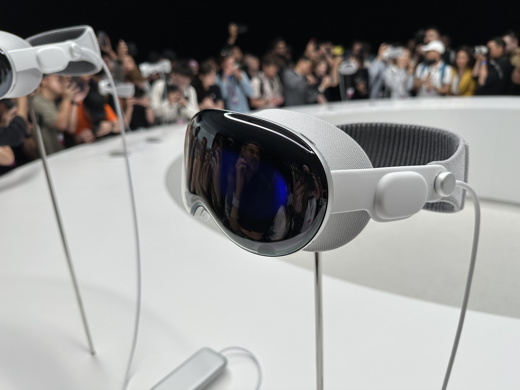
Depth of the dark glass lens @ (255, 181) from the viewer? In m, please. 0.409
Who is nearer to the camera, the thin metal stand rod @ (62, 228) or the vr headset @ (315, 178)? vr headset
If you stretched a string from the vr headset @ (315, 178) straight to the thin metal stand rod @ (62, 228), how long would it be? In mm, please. 312
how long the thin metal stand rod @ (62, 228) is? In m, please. 0.292
